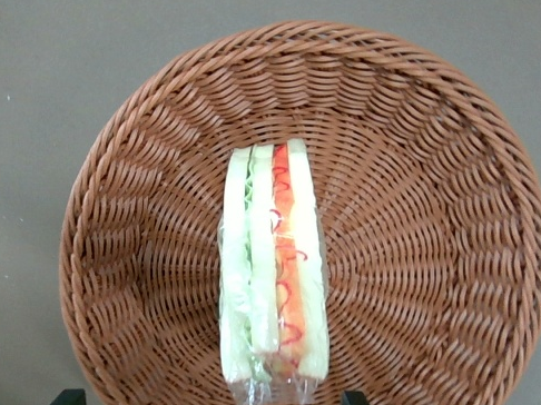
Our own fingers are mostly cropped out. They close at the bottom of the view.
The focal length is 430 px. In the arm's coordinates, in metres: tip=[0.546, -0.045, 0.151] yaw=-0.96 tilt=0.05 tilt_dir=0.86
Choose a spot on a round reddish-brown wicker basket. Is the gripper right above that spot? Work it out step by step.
Round reddish-brown wicker basket: at (432, 208)
Going straight down, the gripper lands at: (224, 360)
Gap right in the picture ≈ 0.136 m
Gap up in the picture ≈ 0.070 m
Picture right, in the arm's axes = (cos(yaw), sin(yaw)) = (cos(-0.96), sin(-0.96)) = (0.574, -0.819)
Picture up, in the arm's axes = (-sin(yaw), cos(yaw)) = (0.819, 0.574)
Move = gap right × picture right + gap up × picture up = 0.136 × (0.574, -0.819) + 0.070 × (0.819, 0.574) = (0.135, -0.071) m
Goal = tip + move = (0.546, -0.045) + (0.135, -0.071) = (0.681, -0.116) m
Distance to move = √(0.135² + (-0.071)²) = 0.153 m
Lined up (within 0.02 m)? 0.153 ≥ 0.02, so no
